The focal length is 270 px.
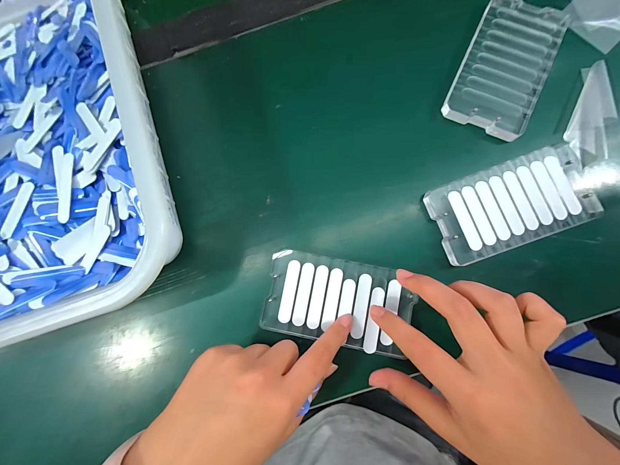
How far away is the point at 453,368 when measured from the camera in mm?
156

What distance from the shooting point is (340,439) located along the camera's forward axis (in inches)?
11.29

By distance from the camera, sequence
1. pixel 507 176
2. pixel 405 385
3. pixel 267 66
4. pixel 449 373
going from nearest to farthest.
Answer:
pixel 449 373 → pixel 405 385 → pixel 507 176 → pixel 267 66

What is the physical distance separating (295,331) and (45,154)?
0.897 feet

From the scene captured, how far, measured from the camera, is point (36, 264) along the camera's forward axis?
23.1cm

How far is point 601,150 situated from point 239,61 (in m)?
0.334

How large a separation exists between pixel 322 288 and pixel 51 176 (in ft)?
0.849

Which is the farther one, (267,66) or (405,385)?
(267,66)

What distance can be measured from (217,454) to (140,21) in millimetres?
384

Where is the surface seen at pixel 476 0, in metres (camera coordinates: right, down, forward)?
(0.157, -0.219, 0.251)

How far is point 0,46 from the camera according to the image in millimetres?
264

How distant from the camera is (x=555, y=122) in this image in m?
0.234

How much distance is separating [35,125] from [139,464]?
0.971ft

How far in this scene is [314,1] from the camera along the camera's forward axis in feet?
0.889

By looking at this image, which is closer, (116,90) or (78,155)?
(116,90)

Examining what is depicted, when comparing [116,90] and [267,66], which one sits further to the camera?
[267,66]

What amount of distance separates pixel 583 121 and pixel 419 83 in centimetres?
14.4

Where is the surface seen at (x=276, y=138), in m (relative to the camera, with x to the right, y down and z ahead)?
(-0.032, -0.090, 0.254)

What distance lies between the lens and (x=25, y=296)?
22.5 cm

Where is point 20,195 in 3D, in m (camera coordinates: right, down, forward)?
(-0.252, -0.032, 0.231)

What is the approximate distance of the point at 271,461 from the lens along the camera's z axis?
304 millimetres

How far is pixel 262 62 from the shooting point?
10.18 inches

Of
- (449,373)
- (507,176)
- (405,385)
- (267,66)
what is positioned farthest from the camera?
(267,66)
